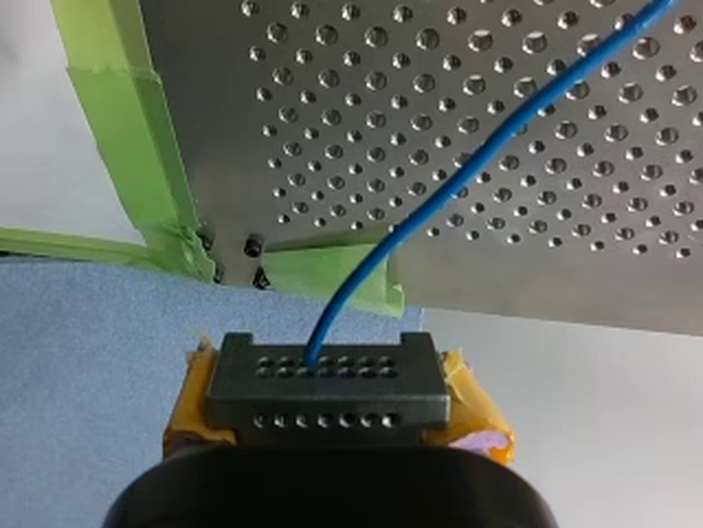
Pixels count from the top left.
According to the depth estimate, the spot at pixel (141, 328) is 492 millimeters from the camera.
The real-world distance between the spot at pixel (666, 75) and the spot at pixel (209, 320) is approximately 335 millimeters.
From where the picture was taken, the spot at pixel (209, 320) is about 487 millimeters away.
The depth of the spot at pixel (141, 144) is 342 millimeters.
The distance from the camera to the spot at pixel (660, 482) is 561 millimeters.
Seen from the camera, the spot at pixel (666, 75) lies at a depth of 274 millimeters.
